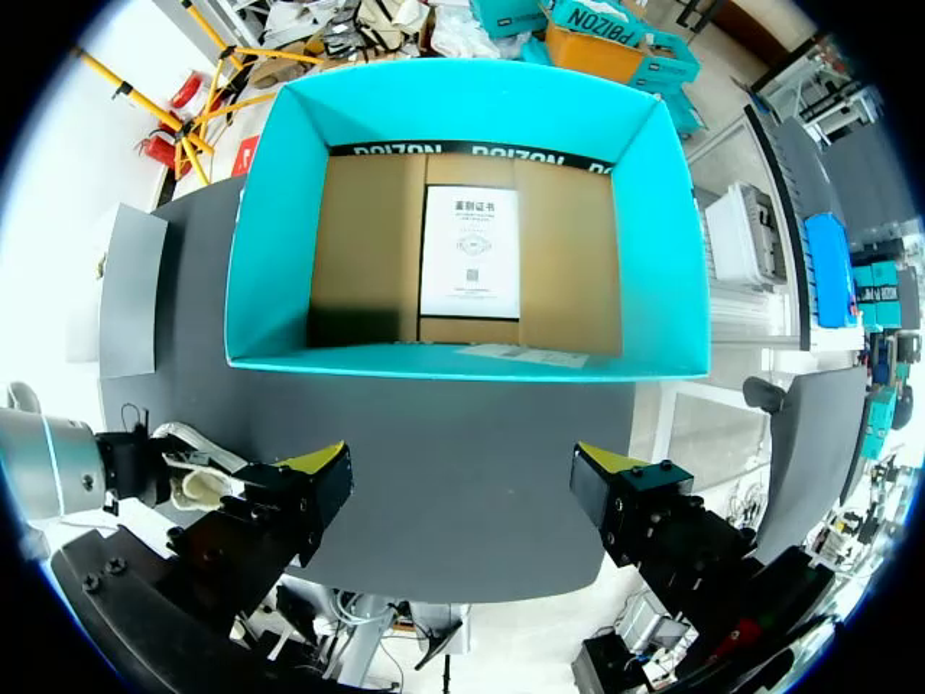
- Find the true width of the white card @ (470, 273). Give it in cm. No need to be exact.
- 11 centimeters.
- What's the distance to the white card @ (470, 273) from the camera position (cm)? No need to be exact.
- 35 centimeters.
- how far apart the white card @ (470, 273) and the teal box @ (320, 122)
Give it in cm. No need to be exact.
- 27 centimeters.
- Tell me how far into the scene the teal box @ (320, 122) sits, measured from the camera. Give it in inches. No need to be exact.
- 10 inches.
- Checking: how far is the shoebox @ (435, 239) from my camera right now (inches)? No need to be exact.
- 14 inches.
